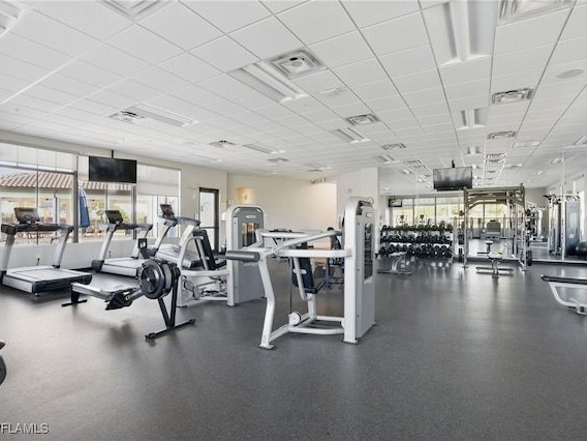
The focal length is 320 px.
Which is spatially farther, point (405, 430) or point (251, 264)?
point (251, 264)

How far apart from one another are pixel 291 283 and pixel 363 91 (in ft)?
9.08

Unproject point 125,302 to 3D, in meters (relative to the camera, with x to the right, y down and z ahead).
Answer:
(-1.99, 0.98, 3.93)

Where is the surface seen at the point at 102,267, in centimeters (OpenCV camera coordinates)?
(-415, 103, 724)

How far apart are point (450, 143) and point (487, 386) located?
603 centimetres

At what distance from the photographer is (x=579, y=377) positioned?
229cm

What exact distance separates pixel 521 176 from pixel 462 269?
725 cm

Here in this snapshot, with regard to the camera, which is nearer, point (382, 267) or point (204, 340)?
point (204, 340)

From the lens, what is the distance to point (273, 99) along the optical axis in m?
4.75

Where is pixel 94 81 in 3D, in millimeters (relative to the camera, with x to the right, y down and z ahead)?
(-2492, -1748, 4172)

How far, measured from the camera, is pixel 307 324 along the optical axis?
3.56m

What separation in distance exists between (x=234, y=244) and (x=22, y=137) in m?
5.49

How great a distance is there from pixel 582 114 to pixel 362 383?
5821 mm

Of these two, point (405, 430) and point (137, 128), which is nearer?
point (405, 430)

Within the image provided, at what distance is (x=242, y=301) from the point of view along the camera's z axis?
4.58 m

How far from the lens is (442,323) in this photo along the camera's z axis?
359 centimetres

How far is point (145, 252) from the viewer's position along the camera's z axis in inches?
193

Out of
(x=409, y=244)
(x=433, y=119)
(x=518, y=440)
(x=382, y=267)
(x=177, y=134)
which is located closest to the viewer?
(x=518, y=440)

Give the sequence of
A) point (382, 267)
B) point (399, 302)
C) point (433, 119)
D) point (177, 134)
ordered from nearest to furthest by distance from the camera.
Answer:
point (399, 302) < point (433, 119) < point (177, 134) < point (382, 267)

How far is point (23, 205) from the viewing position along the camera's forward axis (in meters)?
6.83

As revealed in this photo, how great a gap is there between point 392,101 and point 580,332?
11.9 feet

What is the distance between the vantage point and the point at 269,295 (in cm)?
309

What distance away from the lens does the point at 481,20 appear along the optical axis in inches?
112
